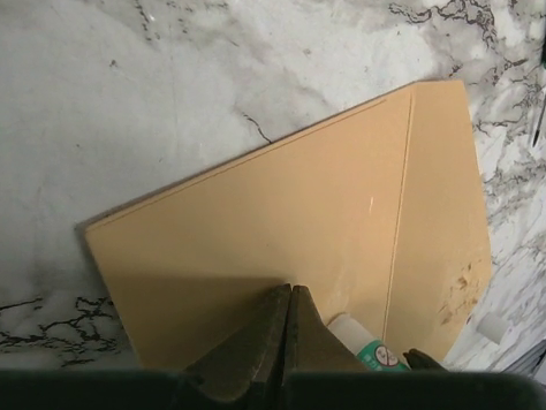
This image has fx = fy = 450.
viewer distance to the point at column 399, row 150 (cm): 15.7
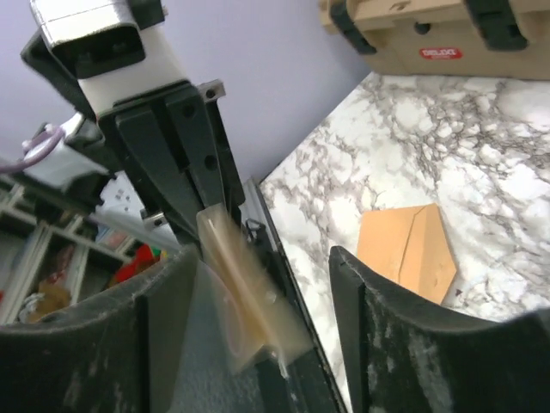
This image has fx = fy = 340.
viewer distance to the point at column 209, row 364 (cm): 68.2
